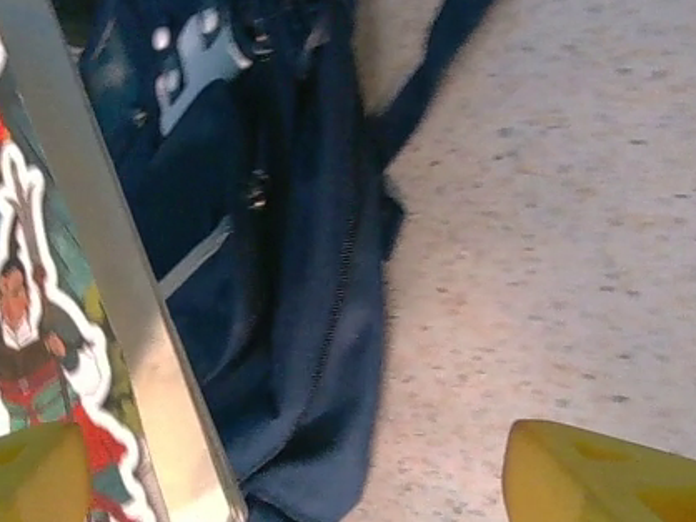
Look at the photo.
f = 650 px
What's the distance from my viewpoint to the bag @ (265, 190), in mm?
285 mm.

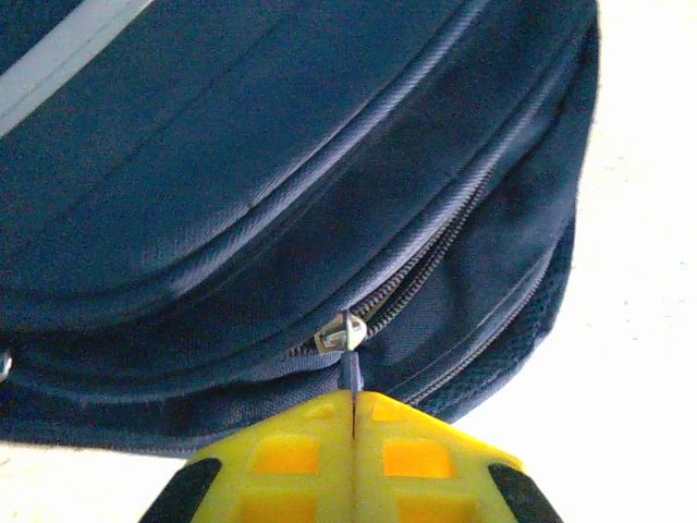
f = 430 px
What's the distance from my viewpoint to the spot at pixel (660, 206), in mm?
258 mm.

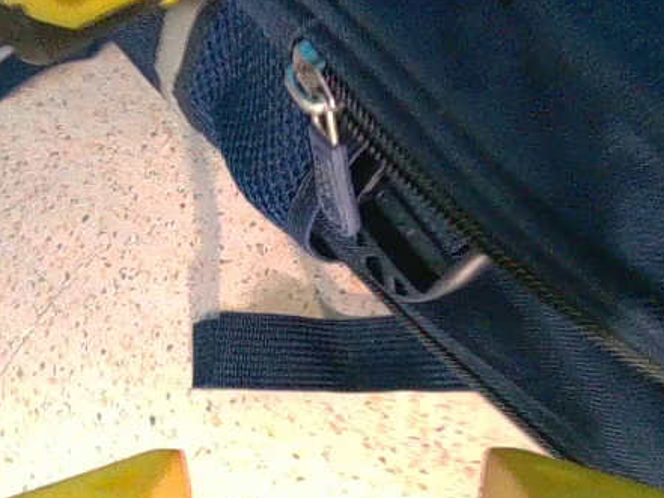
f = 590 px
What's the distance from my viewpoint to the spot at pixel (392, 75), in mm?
98 mm.

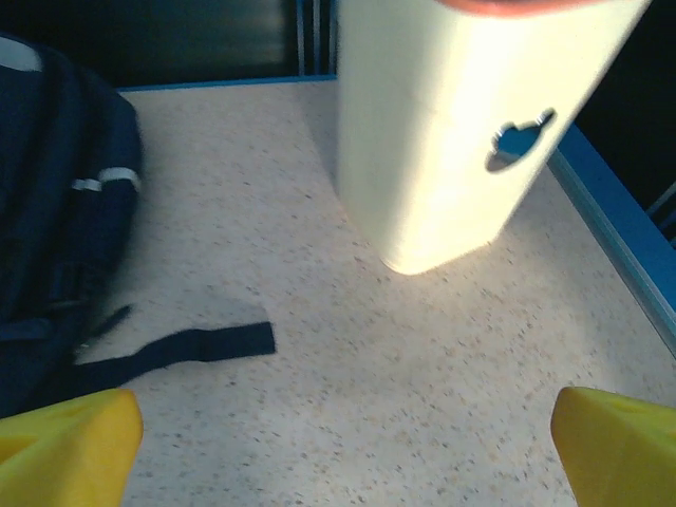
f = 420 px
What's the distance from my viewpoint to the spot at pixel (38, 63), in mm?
327 mm.

